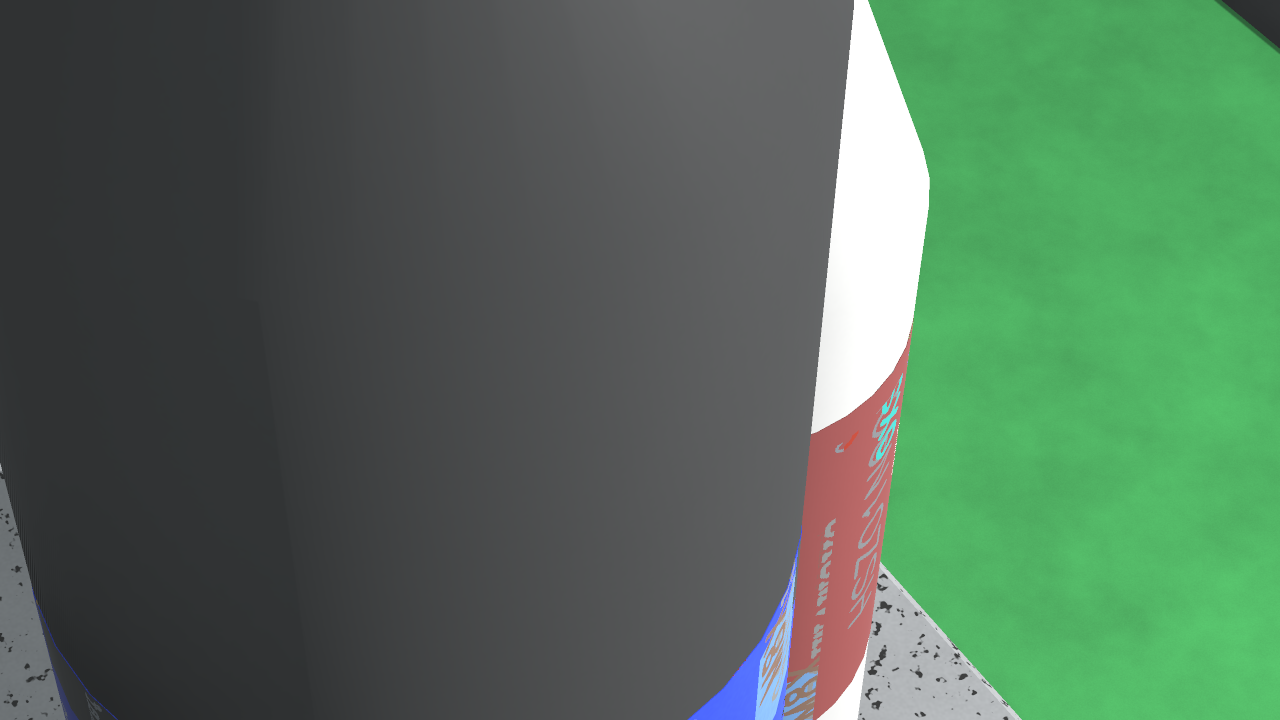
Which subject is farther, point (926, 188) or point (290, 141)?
point (926, 188)

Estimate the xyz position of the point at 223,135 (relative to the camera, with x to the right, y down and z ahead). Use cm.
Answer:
(-3.3, -1.8, 21.1)

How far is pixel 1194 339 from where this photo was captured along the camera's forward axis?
1603mm

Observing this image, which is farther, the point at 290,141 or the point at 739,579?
the point at 739,579

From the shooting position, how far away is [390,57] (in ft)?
0.682

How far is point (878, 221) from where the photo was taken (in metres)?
0.343

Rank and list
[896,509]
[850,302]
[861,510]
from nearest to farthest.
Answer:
[850,302] < [861,510] < [896,509]

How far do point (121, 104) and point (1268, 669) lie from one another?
51.27 inches

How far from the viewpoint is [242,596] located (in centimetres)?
24.7

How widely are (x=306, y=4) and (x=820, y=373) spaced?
0.156 metres

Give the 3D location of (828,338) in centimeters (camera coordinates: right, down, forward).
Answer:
(2.5, -0.3, 34.6)

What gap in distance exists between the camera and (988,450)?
154.2 centimetres

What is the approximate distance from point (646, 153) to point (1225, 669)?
4.194 ft

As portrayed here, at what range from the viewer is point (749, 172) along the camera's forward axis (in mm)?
225

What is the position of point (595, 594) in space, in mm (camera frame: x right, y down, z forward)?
(-4, 22, 253)

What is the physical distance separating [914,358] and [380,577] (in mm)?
1360

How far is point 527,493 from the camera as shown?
237 mm

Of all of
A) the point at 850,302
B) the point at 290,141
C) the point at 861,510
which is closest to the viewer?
the point at 290,141

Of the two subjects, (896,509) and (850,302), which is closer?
(850,302)

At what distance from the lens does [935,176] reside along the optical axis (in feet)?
5.552

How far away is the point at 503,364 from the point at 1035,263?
1444 millimetres

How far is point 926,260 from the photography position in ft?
5.391
